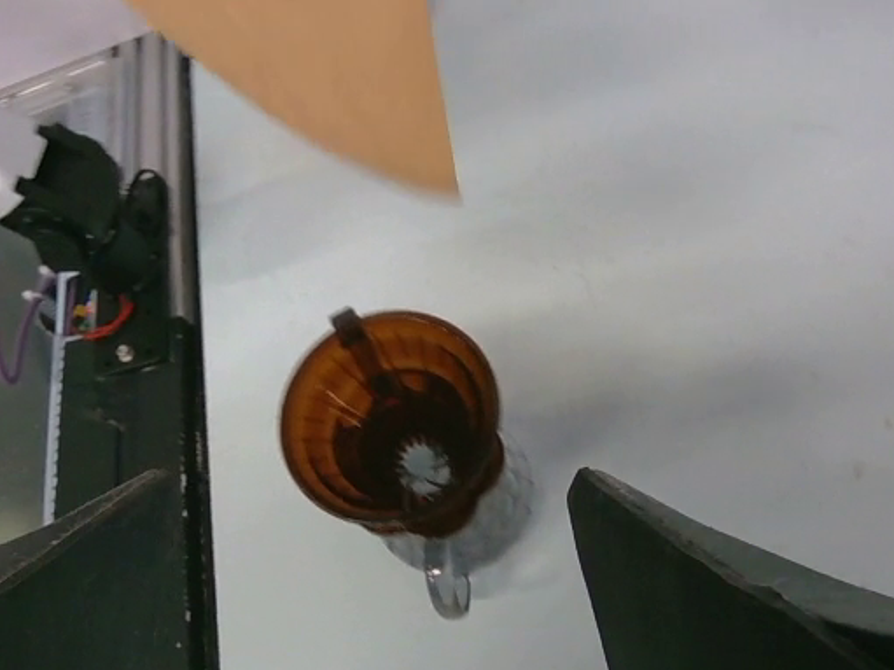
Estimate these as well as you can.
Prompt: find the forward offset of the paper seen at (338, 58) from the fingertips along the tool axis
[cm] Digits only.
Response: 12.0

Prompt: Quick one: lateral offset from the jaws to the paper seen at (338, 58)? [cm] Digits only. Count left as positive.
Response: +1.0

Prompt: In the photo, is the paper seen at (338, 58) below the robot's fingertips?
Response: no

